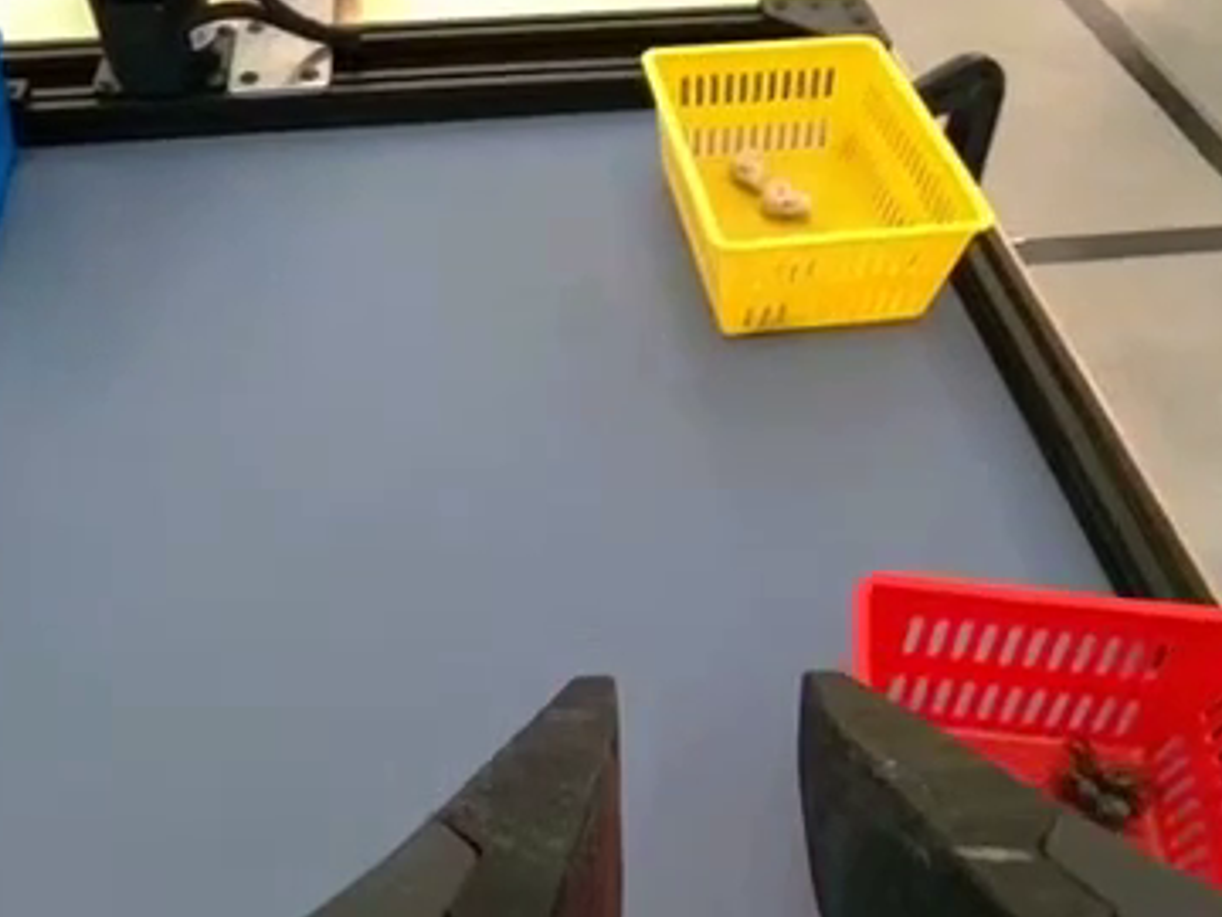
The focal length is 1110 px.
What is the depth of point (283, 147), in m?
0.562
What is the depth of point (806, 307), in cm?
45.5
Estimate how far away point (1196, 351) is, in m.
1.665
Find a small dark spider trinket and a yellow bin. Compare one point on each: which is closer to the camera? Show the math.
Small dark spider trinket: pixel (1101, 789), depth ≈ 32.7 cm
Yellow bin: pixel (799, 100), depth ≈ 53.2 cm
Depths: 32.7 < 53.2
Closer: small dark spider trinket
